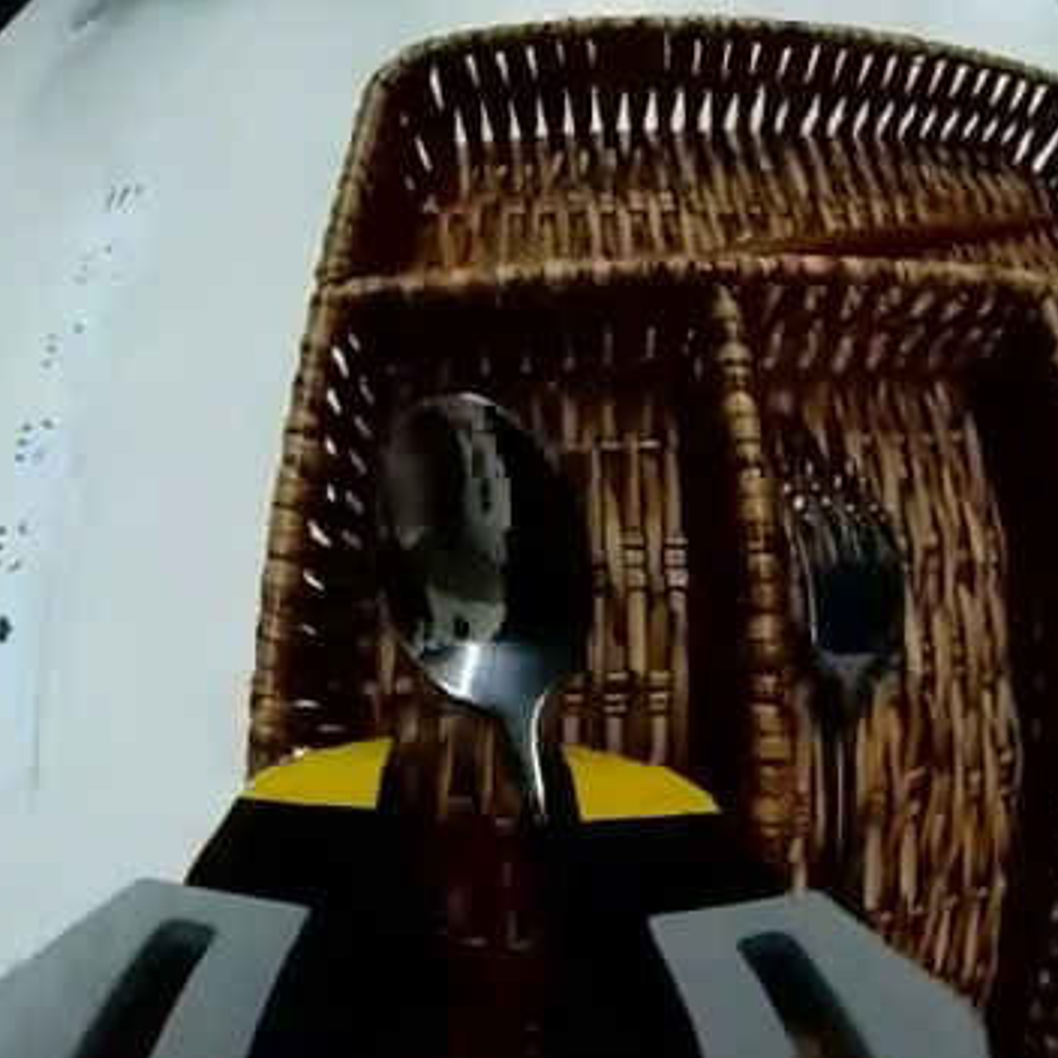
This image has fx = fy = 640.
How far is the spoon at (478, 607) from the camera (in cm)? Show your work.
Real size ≈ 3.7 cm
Edges: (389, 607), (590, 607)
Apparent size = 590 - 389 = 201 px
Distance from the camera = focal length * real size / apparent size = 640 * 3.7 / 201 = 11.8 cm
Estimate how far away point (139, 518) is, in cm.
18.0
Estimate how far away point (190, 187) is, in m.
0.243
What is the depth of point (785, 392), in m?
0.145
